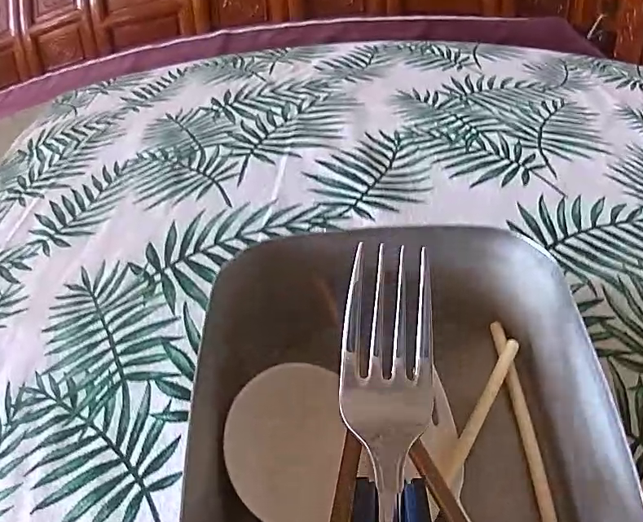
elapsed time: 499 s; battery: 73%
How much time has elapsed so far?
The elapsed time is 499 s.

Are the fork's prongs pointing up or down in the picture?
Pointing up

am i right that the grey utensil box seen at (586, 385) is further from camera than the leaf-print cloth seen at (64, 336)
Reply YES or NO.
NO

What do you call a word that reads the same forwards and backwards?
A palindrome

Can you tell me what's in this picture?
A metal fork is seen in front of a grey metal tray holding a pale round object and thin wooden sticks, on a white cloth with green leaves.

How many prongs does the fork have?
Four prongs

